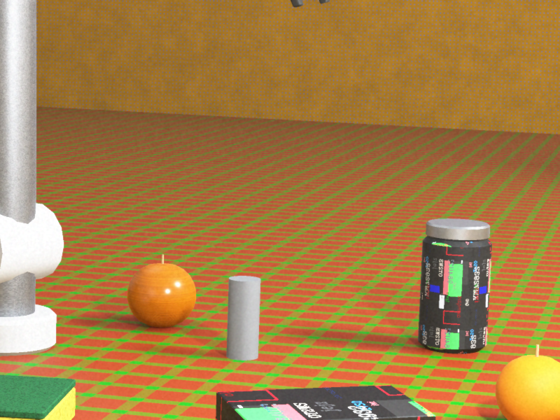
> If I'm looking through this camera, how far away is the jar at (455,285)?
The camera is 1.68 meters from the jar at (455,285).
> If I'm looking through this camera, how far away is the cylinder at (243,318)?
The camera is 1.62 meters from the cylinder at (243,318).
> If I'm looking through this camera, how far away is pixel (439,383)?
The camera is 1.56 meters from pixel (439,383).
> If I'm looking through this camera, how far away is pixel (479,253)?
The camera is 1.68 meters from pixel (479,253).
> If I'm looking through this camera, how far away is pixel (353,96)?
The camera is 4.61 meters from pixel (353,96).
> If I'm looking through this camera, how far away is pixel (480,142)?
The camera is 4.16 meters from pixel (480,142).
> Give me the depth of pixel (246,87).
It's 4.68 meters away.
> Pick the farther one: pixel (0,340) or pixel (61,393).
I think pixel (0,340).
